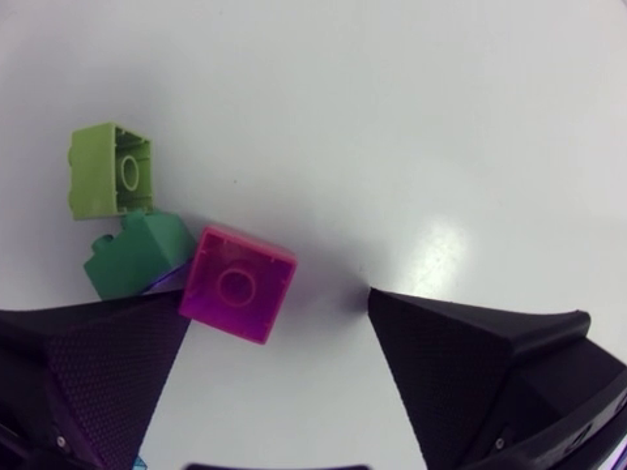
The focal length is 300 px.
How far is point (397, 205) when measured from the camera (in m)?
0.12

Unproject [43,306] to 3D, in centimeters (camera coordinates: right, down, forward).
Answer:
(-14.1, 4.1, 10.5)

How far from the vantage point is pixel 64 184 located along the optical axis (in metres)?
0.10

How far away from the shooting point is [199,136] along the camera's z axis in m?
0.11

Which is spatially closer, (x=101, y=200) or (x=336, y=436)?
(x=101, y=200)

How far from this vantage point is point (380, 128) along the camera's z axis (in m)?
0.11

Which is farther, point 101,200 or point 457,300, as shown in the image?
point 457,300

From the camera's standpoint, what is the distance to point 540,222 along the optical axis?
0.416 ft

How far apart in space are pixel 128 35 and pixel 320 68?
0.10 metres

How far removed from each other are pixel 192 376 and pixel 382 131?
0.443 feet

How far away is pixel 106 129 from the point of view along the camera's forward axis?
2.88 inches

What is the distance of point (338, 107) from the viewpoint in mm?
111

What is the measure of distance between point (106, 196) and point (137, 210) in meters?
0.01

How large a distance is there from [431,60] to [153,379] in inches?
6.49

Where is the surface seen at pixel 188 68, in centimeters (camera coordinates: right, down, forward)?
(-5.1, -7.0, 10.3)

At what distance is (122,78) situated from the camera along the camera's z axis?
10.0cm

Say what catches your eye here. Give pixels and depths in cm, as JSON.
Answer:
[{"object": "magenta brick", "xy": [238, 282], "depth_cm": 9.6}, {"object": "dark green brick", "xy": [133, 255], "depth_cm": 7.9}, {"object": "lime brick", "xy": [114, 170], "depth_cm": 7.7}]
